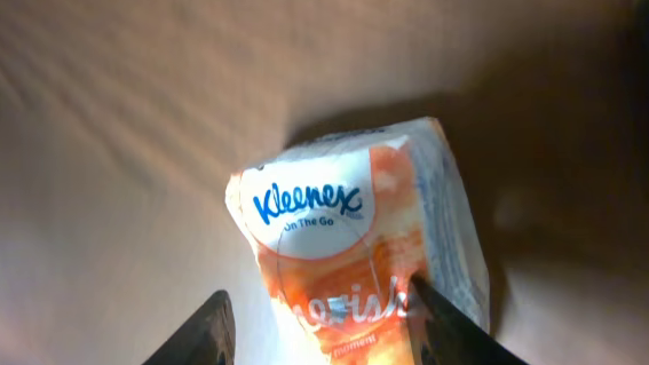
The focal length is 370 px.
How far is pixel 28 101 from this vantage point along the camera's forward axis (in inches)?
6.82

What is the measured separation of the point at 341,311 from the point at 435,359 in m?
0.023

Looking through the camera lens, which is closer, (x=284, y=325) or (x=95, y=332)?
(x=284, y=325)

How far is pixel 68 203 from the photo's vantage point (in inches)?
7.07

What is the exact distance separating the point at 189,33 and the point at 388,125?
0.248 feet

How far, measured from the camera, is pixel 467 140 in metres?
0.096

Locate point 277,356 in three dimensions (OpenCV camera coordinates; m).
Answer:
(-0.018, 0.067, 0.144)

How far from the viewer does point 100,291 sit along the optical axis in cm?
18.7

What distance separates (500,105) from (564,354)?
67 mm

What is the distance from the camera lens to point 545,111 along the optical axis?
87 millimetres

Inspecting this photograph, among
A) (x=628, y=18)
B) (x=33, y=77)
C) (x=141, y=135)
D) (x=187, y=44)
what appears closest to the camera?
(x=628, y=18)

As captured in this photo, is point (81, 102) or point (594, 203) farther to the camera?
point (81, 102)

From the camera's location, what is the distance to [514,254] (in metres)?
0.098

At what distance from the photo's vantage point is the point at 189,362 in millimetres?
63

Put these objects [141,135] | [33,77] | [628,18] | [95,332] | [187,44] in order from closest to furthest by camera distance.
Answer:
1. [628,18]
2. [187,44]
3. [141,135]
4. [33,77]
5. [95,332]

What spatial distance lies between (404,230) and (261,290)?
7.5cm

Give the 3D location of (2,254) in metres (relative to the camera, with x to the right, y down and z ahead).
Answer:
(-0.202, 0.045, 0.224)

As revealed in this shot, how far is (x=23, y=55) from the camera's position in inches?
6.55

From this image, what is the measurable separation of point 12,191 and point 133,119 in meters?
0.117

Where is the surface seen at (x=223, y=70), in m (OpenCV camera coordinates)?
(-0.034, -0.037, 0.122)

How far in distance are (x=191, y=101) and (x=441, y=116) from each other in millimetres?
86

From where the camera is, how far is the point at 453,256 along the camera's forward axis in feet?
0.297
